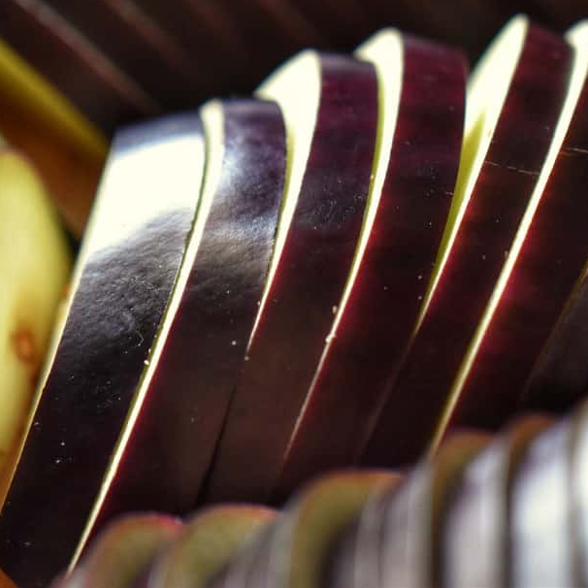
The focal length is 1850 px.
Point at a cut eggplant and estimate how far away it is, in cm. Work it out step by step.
Pixel: (384, 254)
Endpoints: (289, 492), (443, 49)
Span in pixels = √((443 − 289)² + (492 − 49)²) = 469 px
Actual span ≈ 5.8 cm
Distance from the camera = focal length × actual span / span in pixels = 1850 × 5.8 / 469 = 22.9 cm
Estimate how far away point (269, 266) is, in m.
0.228
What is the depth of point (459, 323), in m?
0.229
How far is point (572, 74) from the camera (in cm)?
24.3
